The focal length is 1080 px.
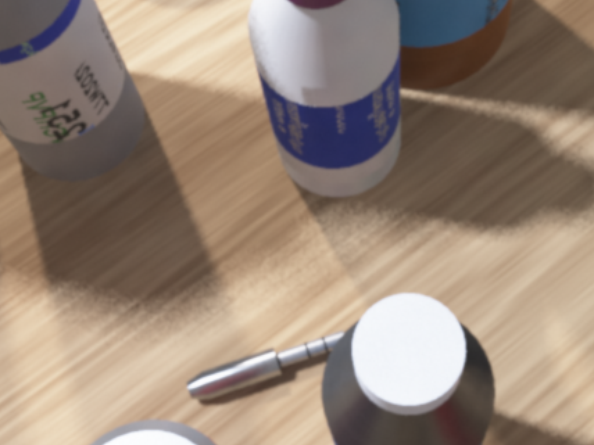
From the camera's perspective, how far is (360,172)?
0.460m

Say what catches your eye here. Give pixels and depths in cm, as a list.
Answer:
- plug [254, 368]: 44.5 cm

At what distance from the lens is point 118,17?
0.525 m

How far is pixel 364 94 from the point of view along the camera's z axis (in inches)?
15.69

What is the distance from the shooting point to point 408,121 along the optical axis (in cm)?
49.1

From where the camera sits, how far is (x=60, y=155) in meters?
0.470

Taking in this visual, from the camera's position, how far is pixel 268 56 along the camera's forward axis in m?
0.387
